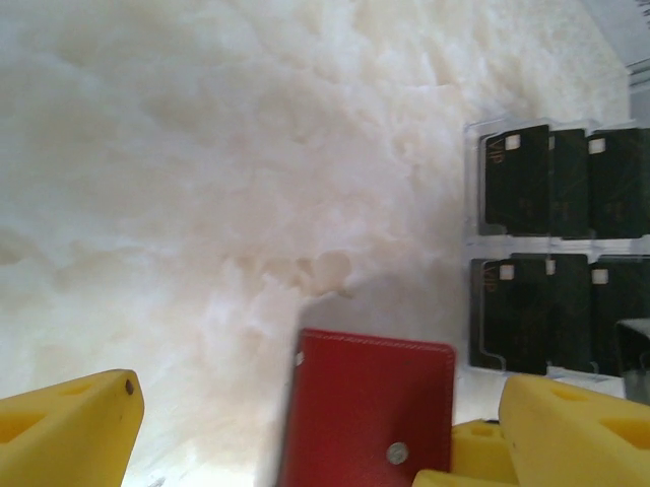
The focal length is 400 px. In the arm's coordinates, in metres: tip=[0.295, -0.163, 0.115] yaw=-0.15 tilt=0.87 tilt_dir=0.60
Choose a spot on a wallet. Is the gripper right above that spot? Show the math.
Wallet: at (371, 407)
Going straight down, the gripper lands at: (165, 342)
Error right in the picture ≈ 0.084 m
Error up in the picture ≈ -0.034 m
Picture right, in the arm's axes = (cos(yaw), sin(yaw)) = (cos(-0.15), sin(-0.15)) = (0.989, -0.149)
Picture up, in the arm's axes = (-sin(yaw), cos(yaw)) = (0.149, 0.989)
Move = error right · picture right + error up · picture up = 0.084 · (0.989, -0.149) + (-0.034) · (0.149, 0.989) = (0.078, -0.046) m
Goal = tip + move = (0.295, -0.163) + (0.078, -0.046) = (0.373, -0.209) m
Distance to move = √(0.078² + (-0.046)²) = 0.091 m
Lined up (within 0.02 m)? 0.091 ≥ 0.02, so no
